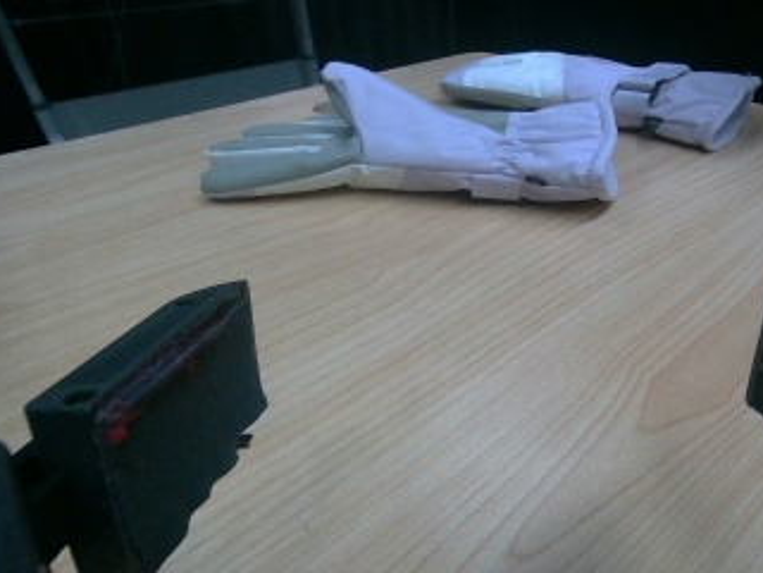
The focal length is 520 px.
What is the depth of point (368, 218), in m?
0.286
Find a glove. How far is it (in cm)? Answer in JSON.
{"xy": [394, 144], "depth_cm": 29.0}
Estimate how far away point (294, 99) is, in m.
0.497
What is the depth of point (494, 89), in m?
0.419
